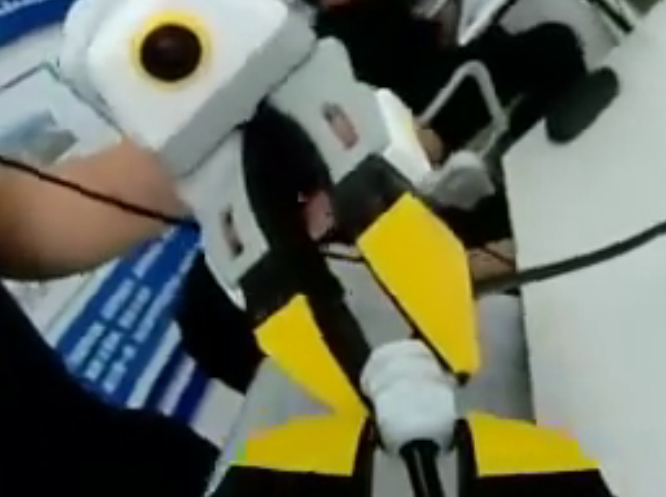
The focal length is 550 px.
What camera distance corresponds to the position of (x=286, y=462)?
0.085 metres

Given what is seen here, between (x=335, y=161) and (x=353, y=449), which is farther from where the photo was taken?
(x=335, y=161)

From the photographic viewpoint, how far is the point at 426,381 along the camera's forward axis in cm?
12.1

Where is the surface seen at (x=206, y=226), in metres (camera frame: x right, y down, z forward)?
(-0.046, -0.007, 0.197)

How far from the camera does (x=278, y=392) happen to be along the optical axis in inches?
14.16

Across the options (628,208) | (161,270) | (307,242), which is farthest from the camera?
(161,270)

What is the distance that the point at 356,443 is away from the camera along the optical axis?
94 mm

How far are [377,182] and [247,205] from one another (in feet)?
0.177

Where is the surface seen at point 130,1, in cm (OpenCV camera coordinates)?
(-7.0, -8.0, 16.2)

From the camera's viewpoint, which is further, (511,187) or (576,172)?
(511,187)

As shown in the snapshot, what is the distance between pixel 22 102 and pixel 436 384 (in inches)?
63.67

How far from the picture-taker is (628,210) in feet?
1.233

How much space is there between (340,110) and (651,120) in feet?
1.187

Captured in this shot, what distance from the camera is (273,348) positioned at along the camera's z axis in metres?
0.156

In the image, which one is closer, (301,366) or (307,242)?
(301,366)

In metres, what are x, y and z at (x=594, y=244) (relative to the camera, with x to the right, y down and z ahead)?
(0.201, 0.002, 0.392)

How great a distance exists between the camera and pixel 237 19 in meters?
0.169

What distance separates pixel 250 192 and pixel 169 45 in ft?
0.190

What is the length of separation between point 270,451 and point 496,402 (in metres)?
0.321

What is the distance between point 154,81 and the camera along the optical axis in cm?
17.5

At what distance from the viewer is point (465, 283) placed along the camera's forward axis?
133 millimetres

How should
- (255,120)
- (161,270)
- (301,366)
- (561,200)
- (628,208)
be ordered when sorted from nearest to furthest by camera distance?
(301,366)
(255,120)
(628,208)
(561,200)
(161,270)

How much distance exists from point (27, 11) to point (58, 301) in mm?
1095
